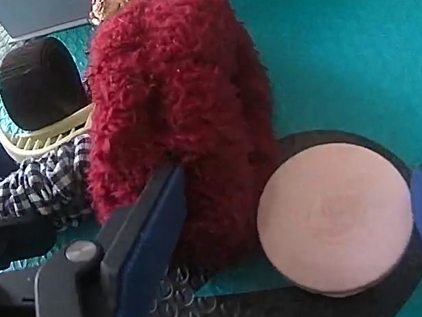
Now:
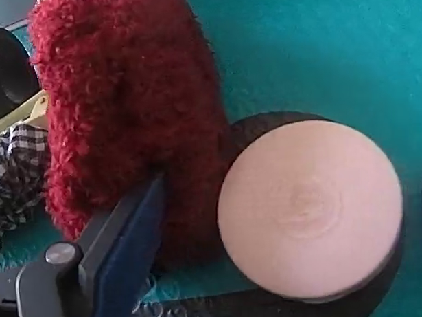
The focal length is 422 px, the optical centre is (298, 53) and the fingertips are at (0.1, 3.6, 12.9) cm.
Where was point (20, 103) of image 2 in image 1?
[71, 112]
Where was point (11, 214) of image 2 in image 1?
[64, 217]
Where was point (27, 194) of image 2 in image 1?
[83, 201]
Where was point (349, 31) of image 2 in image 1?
[384, 61]
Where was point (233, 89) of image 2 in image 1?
[277, 109]
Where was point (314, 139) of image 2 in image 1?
[346, 157]
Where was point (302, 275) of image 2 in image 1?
[329, 272]
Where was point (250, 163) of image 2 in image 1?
[289, 175]
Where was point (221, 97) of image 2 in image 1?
[267, 116]
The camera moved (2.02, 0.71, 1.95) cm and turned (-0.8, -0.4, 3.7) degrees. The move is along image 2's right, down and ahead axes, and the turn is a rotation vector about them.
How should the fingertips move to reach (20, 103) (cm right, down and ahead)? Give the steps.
In image 1: (71, 112)
Lens distortion: too large to triangulate
Estimated depth ≈ 14.9 cm
Right of the camera ≈ -11.7 cm
Down from the camera ≈ 2.1 cm
Offset = (right, down, depth) − fingertips = (-11.7, 2.1, 14.9) − (0.1, 3.6, 12.9) = (-11.8, -1.5, 2.0) cm
Between the fingers? no
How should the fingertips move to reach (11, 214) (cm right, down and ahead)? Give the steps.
In image 1: (64, 217)
Lens distortion: too large to triangulate
Estimated depth ≈ 12.2 cm
Right of the camera ≈ -10.7 cm
Down from the camera ≈ 6.0 cm
Offset = (right, down, depth) − fingertips = (-10.7, 6.0, 12.2) − (0.1, 3.6, 12.9) = (-10.8, 2.4, -0.7) cm
Between the fingers? no
